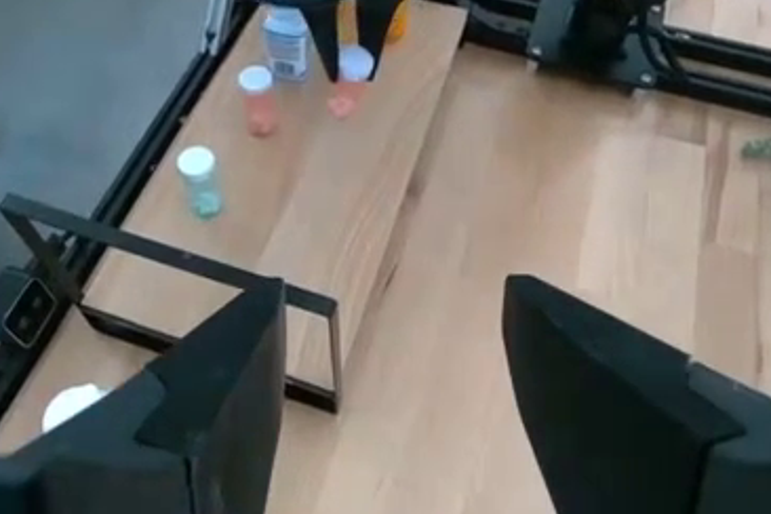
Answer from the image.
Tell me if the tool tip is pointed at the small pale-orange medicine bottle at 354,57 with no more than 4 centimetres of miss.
yep

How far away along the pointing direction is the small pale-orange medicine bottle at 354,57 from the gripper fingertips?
40.2 centimetres.

